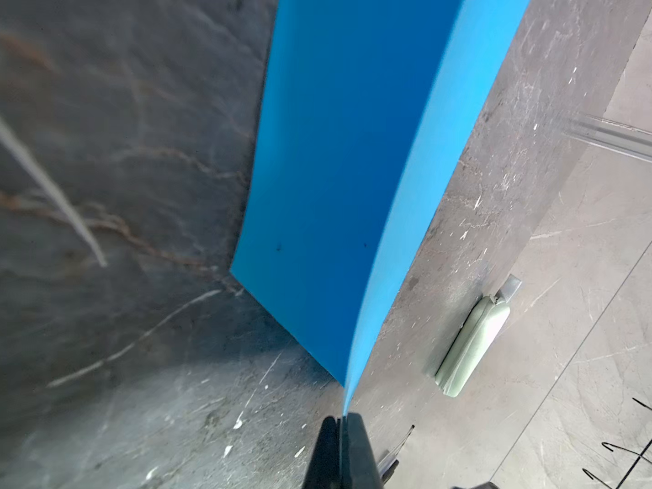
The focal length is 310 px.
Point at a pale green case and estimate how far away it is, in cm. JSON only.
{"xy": [472, 347], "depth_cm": 47.5}
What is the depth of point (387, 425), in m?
0.399
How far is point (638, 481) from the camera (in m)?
0.547
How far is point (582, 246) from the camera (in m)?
0.633
